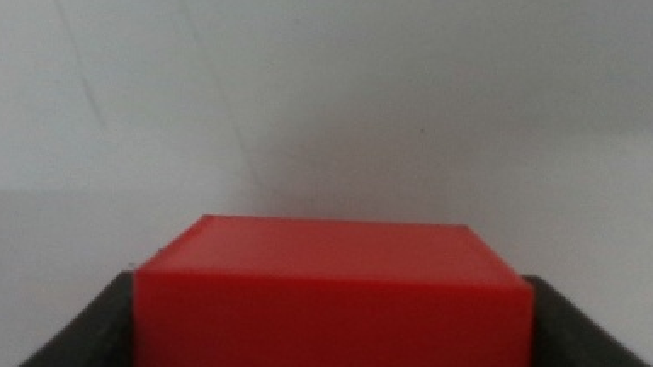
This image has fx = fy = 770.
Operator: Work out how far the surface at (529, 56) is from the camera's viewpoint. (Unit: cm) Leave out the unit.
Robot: 15.8
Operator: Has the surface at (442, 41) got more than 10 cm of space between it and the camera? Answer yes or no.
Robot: yes
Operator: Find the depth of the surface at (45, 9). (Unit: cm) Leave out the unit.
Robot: 15.4
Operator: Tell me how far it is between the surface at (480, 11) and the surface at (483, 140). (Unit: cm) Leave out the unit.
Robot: 2.6
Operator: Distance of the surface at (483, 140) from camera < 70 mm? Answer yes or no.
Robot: no
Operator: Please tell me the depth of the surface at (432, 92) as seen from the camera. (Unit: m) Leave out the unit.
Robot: 0.158
